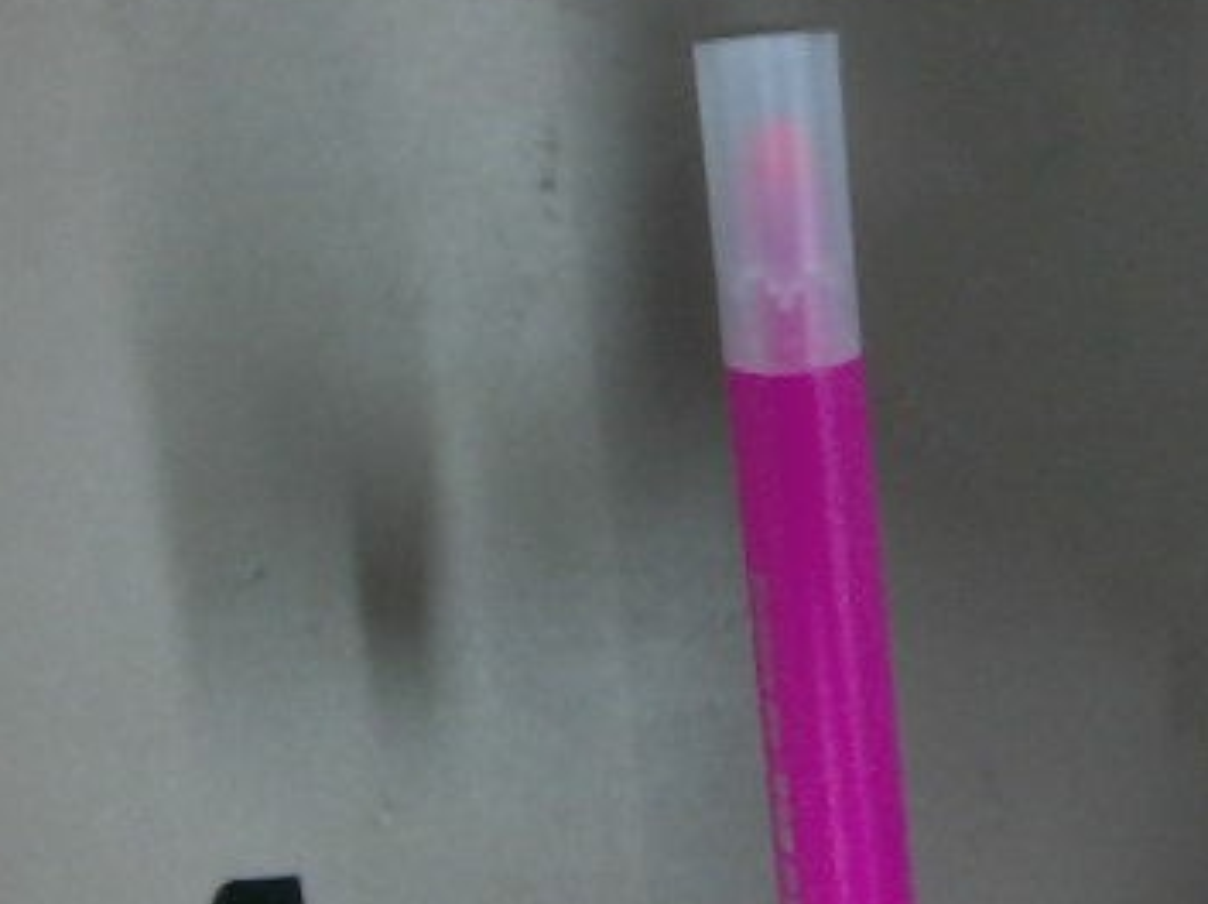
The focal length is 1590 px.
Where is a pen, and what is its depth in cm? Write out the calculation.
Pixel: (771, 111)
Edges: (750, 601), (883, 589)
Span in pixels = √((883 - 750)² + (601 - 589)²) = 134 px
Real span ≈ 1.5 cm
Depth = focal length · real span / span in pixels = 1590 · 1.5 / 134 = 17.8 cm
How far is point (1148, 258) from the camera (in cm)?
18.1
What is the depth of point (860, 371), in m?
0.18
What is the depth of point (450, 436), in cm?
18.6
